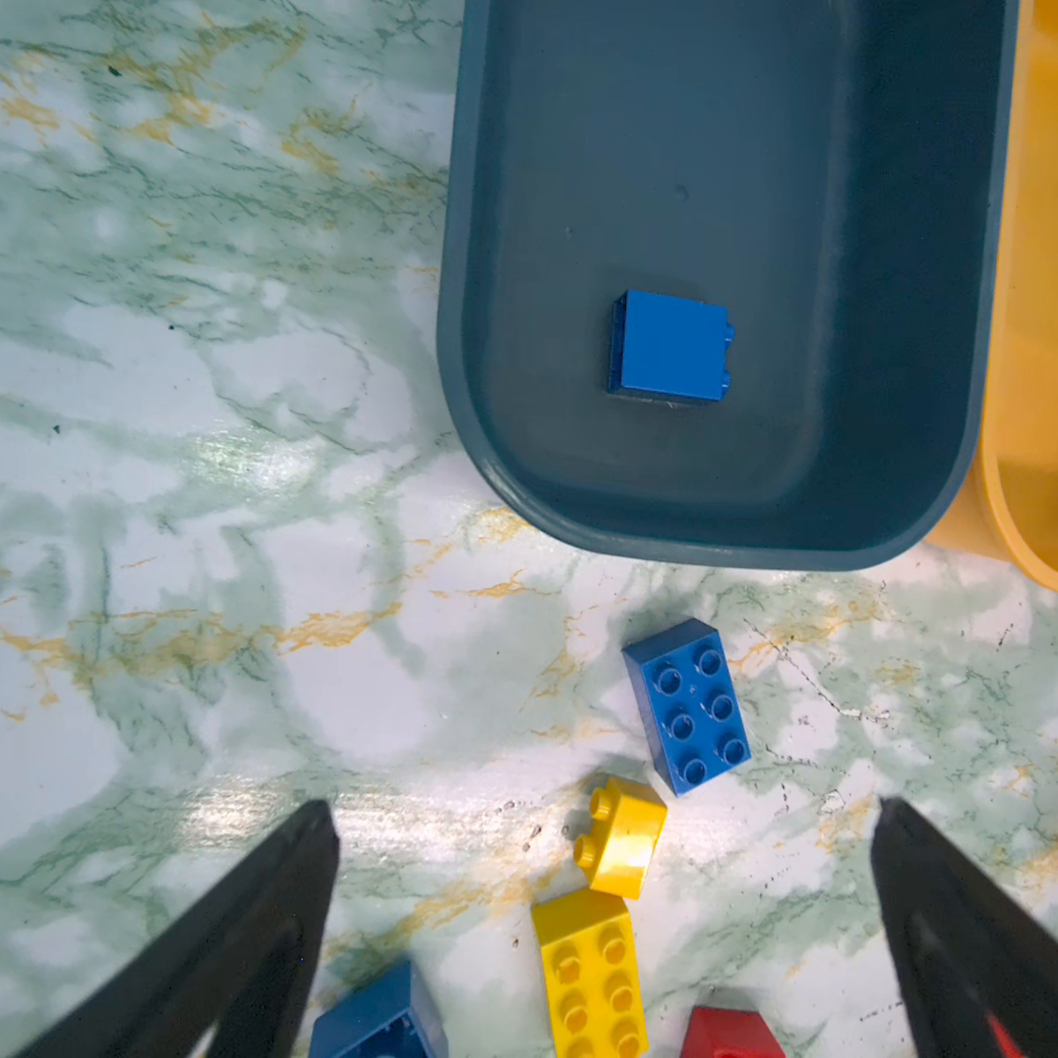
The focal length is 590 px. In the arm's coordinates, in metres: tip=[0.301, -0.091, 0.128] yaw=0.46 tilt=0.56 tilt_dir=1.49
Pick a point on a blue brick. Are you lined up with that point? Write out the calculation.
Blue brick: pixel (679, 666)
Going straight down, the gripper lands at: (484, 650)
Gap right in the picture ≈ 0.066 m
Gap up in the picture ≈ -0.006 m
Picture right, in the arm's axes = (cos(yaw), sin(yaw)) = (cos(0.46), sin(0.46)) = (0.896, 0.444)
Picture up, in the arm's axes = (-sin(yaw), cos(yaw)) = (-0.444, 0.896)
Move = gap right · picture right + gap up · picture up = 0.066 · (0.896, 0.444) + (-0.006) · (-0.444, 0.896) = (0.062, 0.024) m
New position = tip + move = (0.301, -0.091) + (0.062, 0.024) = (0.363, -0.067) m
Distance to move = √(0.062² + 0.024²) = 0.066 m
Lined up (within 0.02 m)? 0.066 ≥ 0.02, so no
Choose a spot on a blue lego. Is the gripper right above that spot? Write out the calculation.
Blue lego: pixel (673, 336)
Going straight down, the gripper lands at: (484, 650)
Gap right in the picture ≈ 0.064 m
Gap up in the picture ≈ 0.104 m
Picture right, in the arm's axes = (cos(yaw), sin(yaw)) = (cos(0.46), sin(0.46)) = (0.896, 0.444)
Picture up, in the arm's axes = (-sin(yaw), cos(yaw)) = (-0.444, 0.896)
Move = gap right · picture right + gap up · picture up = 0.064 · (0.896, 0.444) + 0.104 · (-0.444, 0.896) = (0.011, 0.122) m
New position = tip + move = (0.301, -0.091) + (0.011, 0.122) = (0.312, 0.031) m
Distance to move = √(0.011² + 0.122²) = 0.122 m
Lined up (within 0.02 m)? 0.122 ≥ 0.02, so no
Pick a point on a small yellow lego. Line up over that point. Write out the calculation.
Small yellow lego: pixel (584, 931)
Going straight down, the gripper lands at: (484, 650)
Gap right in the picture ≈ 0.031 m
Gap up in the picture ≈ -0.088 m
Picture right, in the arm's axes = (cos(yaw), sin(yaw)) = (cos(0.46), sin(0.46)) = (0.896, 0.444)
Picture up, in the arm's axes = (-sin(yaw), cos(yaw)) = (-0.444, 0.896)
Move = gap right · picture right + gap up · picture up = 0.031 · (0.896, 0.444) + (-0.088) · (-0.444, 0.896) = (0.067, -0.065) m
New position = tip + move = (0.301, -0.091) + (0.067, -0.065) = (0.368, -0.156) m
Distance to move = √(0.067² + (-0.065)²) = 0.093 m
Already lined up (within 0.02 m)? 0.093 ≥ 0.02, so no
